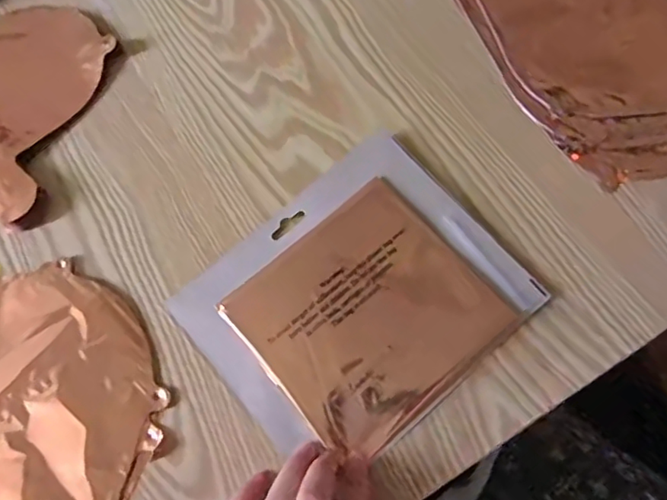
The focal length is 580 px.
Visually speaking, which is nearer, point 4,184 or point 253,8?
point 4,184

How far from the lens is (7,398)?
0.361 meters

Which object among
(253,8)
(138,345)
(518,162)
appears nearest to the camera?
(138,345)

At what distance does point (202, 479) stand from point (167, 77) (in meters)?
0.291

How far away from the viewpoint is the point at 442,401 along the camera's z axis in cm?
36.3

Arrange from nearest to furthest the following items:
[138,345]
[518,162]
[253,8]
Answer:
[138,345], [518,162], [253,8]

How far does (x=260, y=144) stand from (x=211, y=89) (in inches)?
2.47

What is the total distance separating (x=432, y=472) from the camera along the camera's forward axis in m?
0.349

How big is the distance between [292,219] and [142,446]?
0.172 metres

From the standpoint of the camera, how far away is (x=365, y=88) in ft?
1.458

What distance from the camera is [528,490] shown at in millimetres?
483

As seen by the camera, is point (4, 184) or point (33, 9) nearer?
point (4, 184)

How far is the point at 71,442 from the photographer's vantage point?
0.356 m

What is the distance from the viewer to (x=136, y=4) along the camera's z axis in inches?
18.57

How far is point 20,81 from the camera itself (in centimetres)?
44.3

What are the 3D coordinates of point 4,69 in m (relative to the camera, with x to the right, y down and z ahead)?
(-0.252, -0.138, 0.448)

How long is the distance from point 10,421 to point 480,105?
0.382 m

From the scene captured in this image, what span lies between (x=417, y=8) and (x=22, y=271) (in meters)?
0.354

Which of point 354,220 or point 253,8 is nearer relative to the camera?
point 354,220

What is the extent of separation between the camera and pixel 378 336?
0.373m

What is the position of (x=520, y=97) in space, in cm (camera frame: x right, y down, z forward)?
(13.9, -11.3, 43.6)

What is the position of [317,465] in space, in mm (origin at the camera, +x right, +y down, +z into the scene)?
(-9, 122, 331)

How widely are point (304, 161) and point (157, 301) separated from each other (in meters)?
0.140
